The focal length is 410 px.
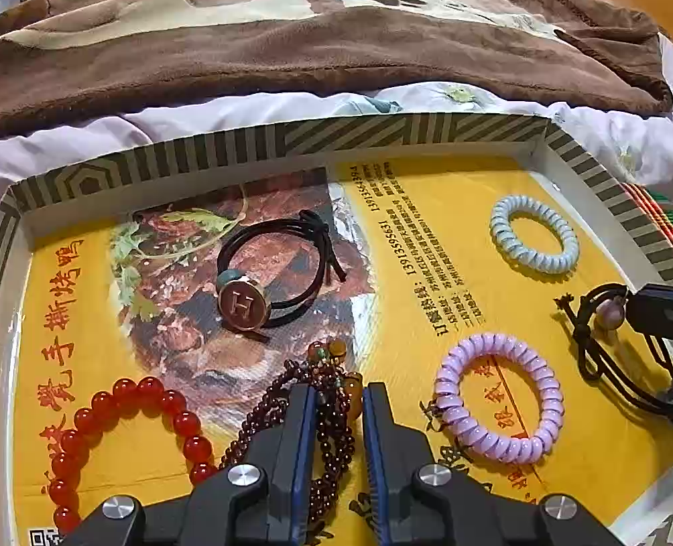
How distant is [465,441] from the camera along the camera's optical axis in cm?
12.7

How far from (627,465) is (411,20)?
72.2 cm

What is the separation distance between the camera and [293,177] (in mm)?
214

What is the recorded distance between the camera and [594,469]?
0.125 m

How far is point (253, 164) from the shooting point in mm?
205

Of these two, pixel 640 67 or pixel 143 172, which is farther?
pixel 640 67

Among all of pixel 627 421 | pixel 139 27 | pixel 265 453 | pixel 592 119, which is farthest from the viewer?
pixel 139 27

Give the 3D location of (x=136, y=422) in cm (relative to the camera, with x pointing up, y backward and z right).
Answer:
(-5.2, -12.6, -7.1)

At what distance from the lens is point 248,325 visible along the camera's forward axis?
0.495ft

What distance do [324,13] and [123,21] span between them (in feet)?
1.085

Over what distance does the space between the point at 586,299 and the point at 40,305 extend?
25.2 cm

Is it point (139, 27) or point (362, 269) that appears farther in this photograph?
point (139, 27)

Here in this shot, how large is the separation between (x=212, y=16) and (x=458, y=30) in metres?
0.428

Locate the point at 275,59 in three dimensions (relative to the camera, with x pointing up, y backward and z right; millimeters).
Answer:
(255, -442, -73)

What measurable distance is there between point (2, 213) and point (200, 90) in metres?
0.273

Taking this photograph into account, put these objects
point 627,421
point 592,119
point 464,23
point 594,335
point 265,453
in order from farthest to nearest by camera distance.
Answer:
point 464,23, point 592,119, point 594,335, point 627,421, point 265,453

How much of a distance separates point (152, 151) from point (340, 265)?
0.354 feet

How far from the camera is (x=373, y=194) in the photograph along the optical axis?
21.3 cm

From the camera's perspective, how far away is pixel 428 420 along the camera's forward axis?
136 mm

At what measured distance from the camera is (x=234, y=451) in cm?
11.6

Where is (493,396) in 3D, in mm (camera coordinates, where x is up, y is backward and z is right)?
(-47, -143, 59)

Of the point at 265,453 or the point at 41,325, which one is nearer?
the point at 265,453

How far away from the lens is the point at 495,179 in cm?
23.4
